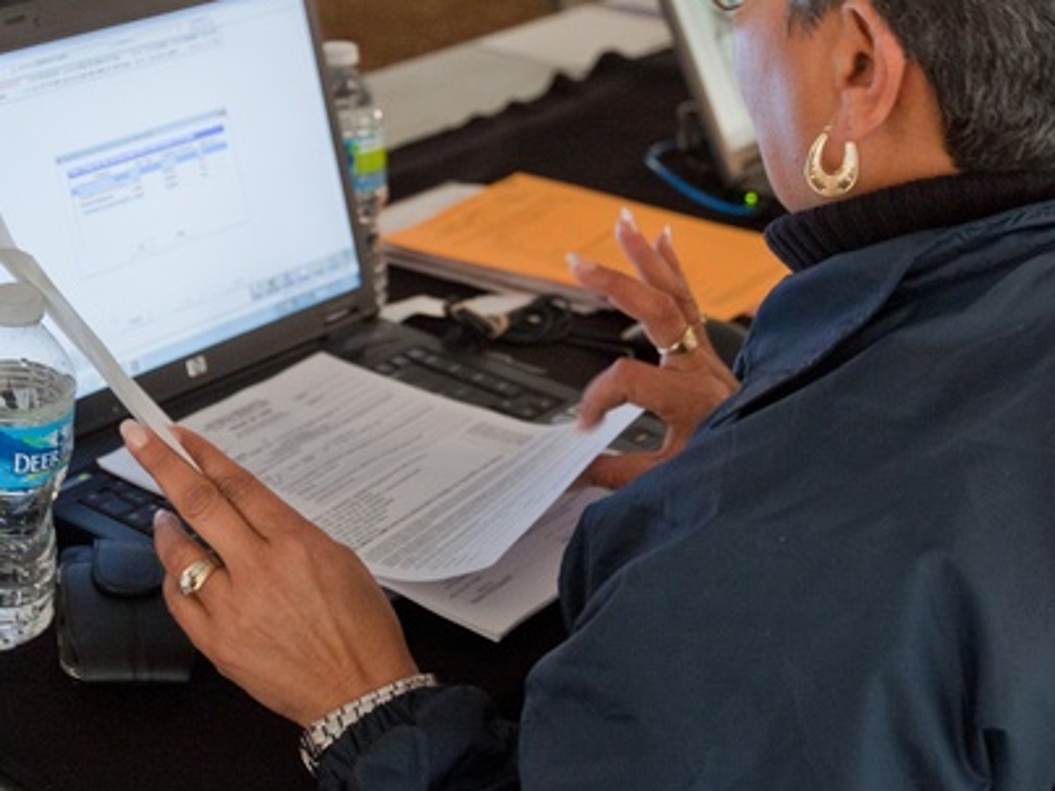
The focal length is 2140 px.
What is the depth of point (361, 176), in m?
1.91
